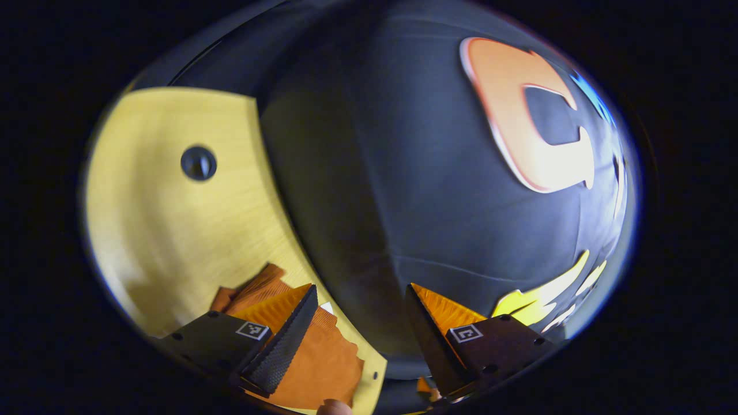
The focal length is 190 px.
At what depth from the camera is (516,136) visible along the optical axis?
13.7cm

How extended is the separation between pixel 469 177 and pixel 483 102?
0.095 meters

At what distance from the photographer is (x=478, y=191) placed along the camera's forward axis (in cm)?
17.1

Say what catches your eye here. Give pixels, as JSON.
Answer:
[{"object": "orange garment", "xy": [323, 363]}]

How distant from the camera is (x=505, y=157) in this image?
14.9 cm

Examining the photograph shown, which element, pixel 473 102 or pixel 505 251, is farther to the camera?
pixel 505 251

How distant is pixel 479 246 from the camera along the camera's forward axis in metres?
0.192

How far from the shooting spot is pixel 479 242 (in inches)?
7.51

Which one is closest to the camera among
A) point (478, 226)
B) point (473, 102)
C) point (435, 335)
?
point (435, 335)

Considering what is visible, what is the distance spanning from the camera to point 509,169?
0.503 feet

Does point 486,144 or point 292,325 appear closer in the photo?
point 292,325

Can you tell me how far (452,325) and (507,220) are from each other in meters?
0.168

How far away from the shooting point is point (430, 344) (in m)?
0.067

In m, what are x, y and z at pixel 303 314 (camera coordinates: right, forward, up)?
(-0.040, 0.094, -0.075)

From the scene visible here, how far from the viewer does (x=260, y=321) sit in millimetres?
69

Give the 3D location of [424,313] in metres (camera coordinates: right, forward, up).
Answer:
(0.033, 0.089, -0.069)

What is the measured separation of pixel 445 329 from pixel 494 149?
0.187 m

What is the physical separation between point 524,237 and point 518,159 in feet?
0.368
